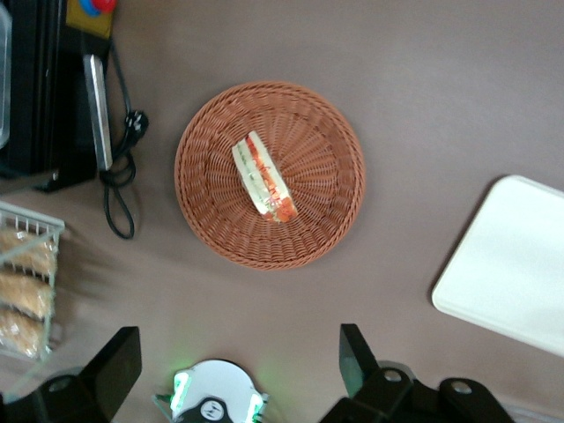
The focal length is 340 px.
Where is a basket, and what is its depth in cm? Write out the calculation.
Position in the image: (312, 144)
Edges: (174, 175), (364, 175)
Apparent span = 364 - 174 = 190 px
Physical span ≈ 29.0 cm
Distance from the camera = focal length · physical span / apparent span = 340 · 29.0 / 190 = 51.9 cm
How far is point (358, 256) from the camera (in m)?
0.61
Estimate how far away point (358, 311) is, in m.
0.64
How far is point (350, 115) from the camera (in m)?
0.54
